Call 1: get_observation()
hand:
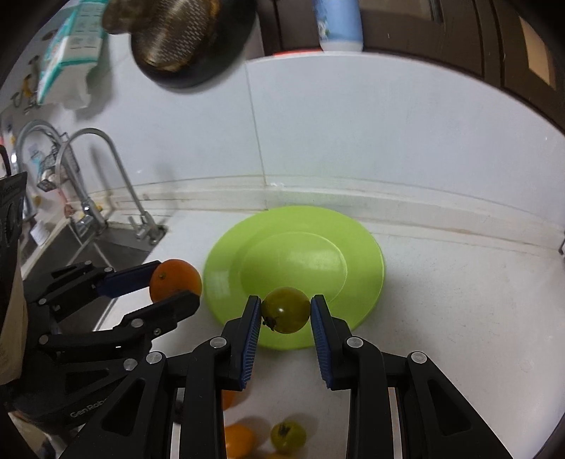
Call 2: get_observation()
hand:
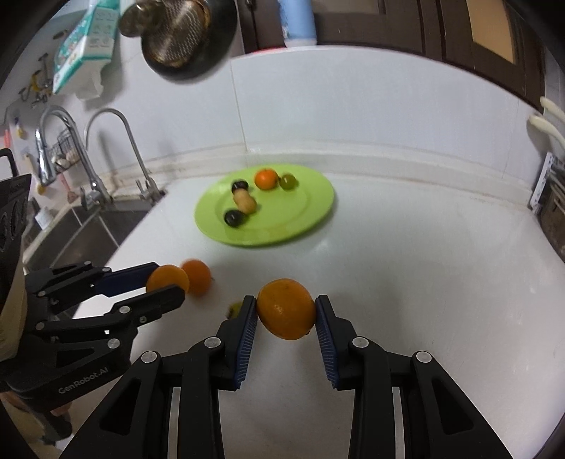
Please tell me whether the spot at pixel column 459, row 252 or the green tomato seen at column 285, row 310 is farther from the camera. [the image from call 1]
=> spot at pixel column 459, row 252
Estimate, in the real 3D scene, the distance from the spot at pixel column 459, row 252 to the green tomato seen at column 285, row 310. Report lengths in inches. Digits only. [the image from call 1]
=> 11.9
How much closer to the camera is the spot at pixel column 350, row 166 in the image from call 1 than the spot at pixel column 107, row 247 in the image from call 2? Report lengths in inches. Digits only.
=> 2.1
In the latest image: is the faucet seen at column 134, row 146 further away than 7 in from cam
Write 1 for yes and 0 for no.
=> 1
